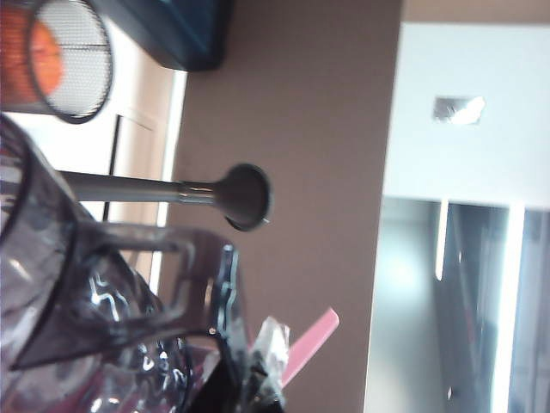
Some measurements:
Which is the more distant of the spot at (414,121) and the spot at (169,26)? -> the spot at (414,121)
How far is the spot at (438,154) to the spot at (414,121), in m? -> 0.2 m
am i right that the spot at (528,219) is further from camera than the spot at (320,335) -> yes
How much more distant than the spot at (425,60) is the spot at (447,282), in m? -> 1.9 m
What depth would a depth sensor at the camera report for the spot at (438,154), in m? -> 2.0 m
How far from the spot at (528,219) is the spot at (447,282), in m? -> 1.1 m
What's the 3D distance the spot at (425,60) to the spot at (320,335), in m? -> 1.9 m
